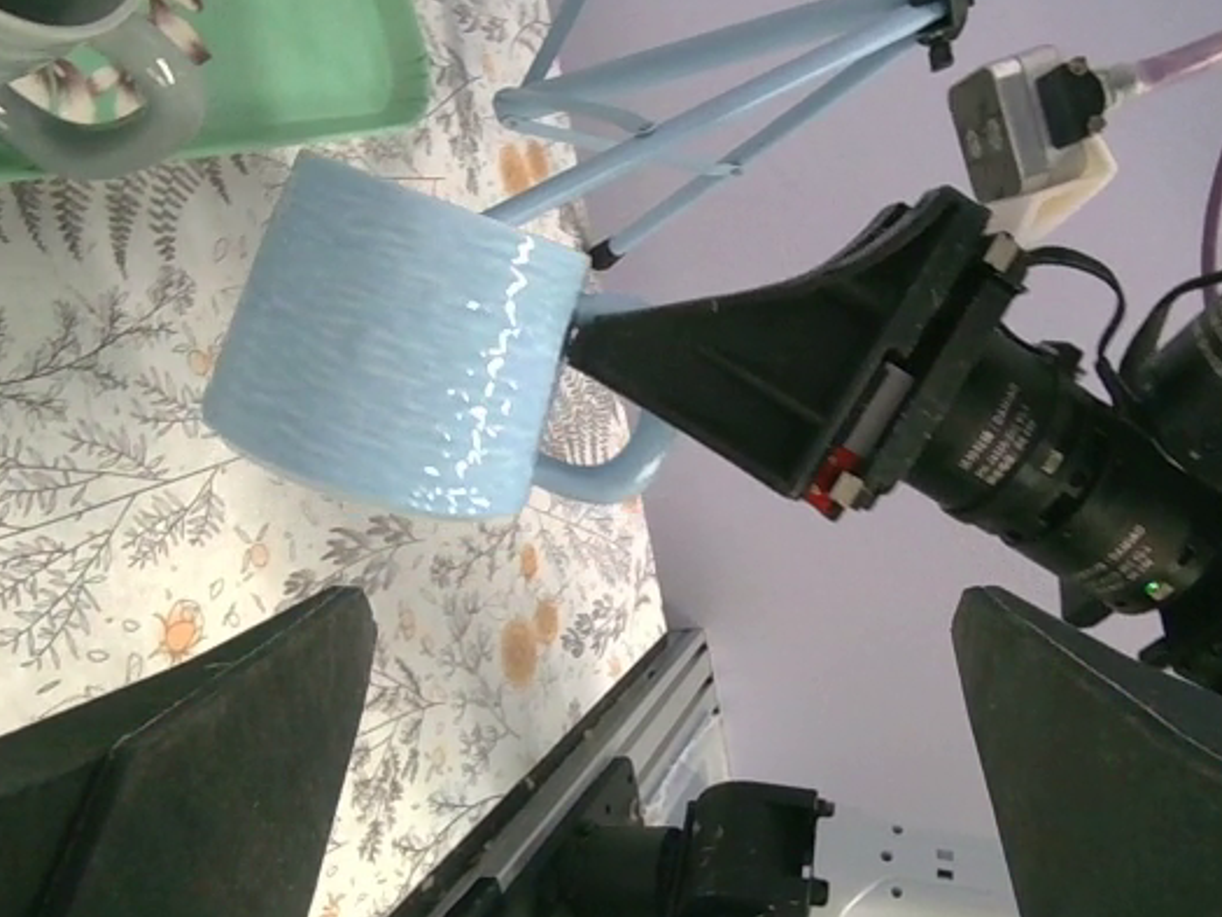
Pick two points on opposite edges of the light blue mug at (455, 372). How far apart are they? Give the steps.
Physical span ~ 12.9 cm
Endpoints: (244, 294), (666, 450)
Span in pixels = sqrt((666 - 244)**2 + (450 - 294)**2) = 450 px
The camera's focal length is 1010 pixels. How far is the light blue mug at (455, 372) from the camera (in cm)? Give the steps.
Distance from the camera = focal length * physical span / span in pixels = 1010 * 12.9 / 450 = 29.0 cm
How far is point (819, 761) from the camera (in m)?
0.873
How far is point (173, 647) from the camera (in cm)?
34.5
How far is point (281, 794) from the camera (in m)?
0.114
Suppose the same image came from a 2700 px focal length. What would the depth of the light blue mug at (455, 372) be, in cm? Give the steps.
Distance from the camera = focal length * physical span / span in pixels = 2700 * 12.9 / 450 = 77.4 cm
